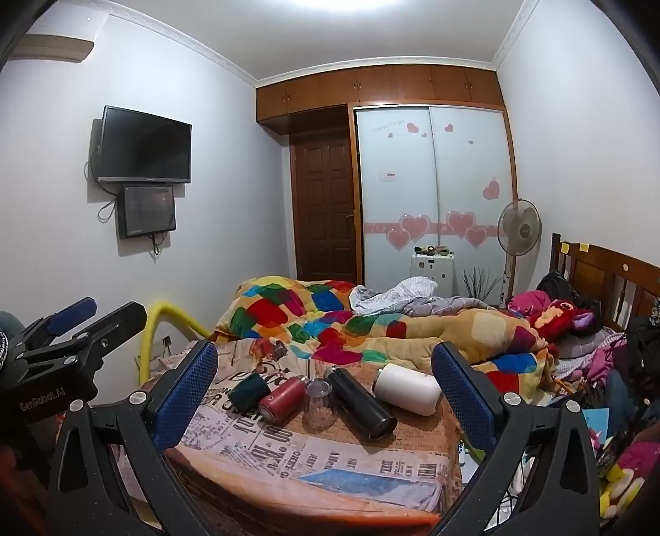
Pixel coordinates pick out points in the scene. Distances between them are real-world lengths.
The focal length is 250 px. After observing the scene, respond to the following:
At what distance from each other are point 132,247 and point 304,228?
2193mm

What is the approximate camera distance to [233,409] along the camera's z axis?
0.498 metres

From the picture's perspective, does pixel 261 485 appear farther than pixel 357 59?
No

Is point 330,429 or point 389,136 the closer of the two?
point 330,429

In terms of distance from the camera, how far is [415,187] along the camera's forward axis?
6.827 feet

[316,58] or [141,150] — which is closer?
[141,150]

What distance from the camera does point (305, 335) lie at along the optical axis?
40.49 inches

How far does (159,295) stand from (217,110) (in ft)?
5.138

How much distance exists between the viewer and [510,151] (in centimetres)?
165.4

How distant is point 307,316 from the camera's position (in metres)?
1.165

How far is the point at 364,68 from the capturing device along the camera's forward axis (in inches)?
73.49

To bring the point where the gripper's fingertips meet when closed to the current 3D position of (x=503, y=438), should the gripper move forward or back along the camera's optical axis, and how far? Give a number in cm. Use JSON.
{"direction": "back", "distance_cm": 8.2}

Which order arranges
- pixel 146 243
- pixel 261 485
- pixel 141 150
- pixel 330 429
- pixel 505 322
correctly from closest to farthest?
pixel 261 485 < pixel 330 429 < pixel 505 322 < pixel 141 150 < pixel 146 243

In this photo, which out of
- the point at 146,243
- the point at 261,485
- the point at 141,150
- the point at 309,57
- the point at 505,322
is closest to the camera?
the point at 261,485

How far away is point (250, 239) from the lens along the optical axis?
242.1cm

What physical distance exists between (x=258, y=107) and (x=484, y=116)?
230.7 centimetres

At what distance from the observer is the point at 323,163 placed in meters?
2.872

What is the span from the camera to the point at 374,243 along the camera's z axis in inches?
91.43

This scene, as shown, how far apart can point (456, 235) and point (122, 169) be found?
2.513 meters

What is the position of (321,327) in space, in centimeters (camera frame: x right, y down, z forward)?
(-0.3, 22.7, 105.5)

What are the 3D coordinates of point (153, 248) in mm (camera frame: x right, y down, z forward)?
(-1033, -148, 1315)

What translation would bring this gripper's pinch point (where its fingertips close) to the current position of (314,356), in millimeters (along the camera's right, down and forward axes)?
(-26, 239, 687)

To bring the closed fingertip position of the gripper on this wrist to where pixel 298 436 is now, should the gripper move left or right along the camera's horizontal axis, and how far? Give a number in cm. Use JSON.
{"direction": "left", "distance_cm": 4.6}

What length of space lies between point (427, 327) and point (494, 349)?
261 millimetres

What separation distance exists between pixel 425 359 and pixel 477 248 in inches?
67.90

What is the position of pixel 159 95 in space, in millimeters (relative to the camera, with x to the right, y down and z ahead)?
(-1075, -1173, 1115)

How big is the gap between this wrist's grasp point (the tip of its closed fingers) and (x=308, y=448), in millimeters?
388
